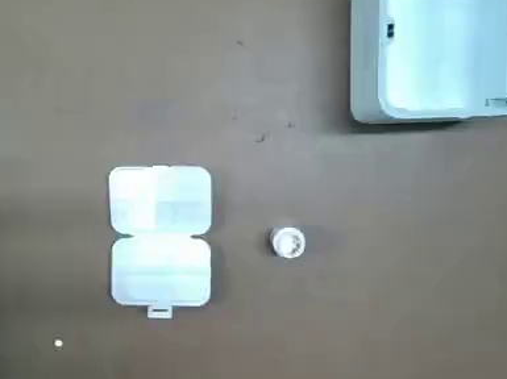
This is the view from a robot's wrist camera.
Input: I'm wondering whether the medicine box at [158, 240] is less wide than 50 mm.
Output: no
Input: What does the medicine box at [158, 240] measure lengthwise? Answer in millimeters.
Output: approx. 164 mm
Input: Give me the direct distance from the medicine bottle at [289, 242] to the medicine box at [158, 240]. Answer in millimeters.
Output: approx. 142 mm
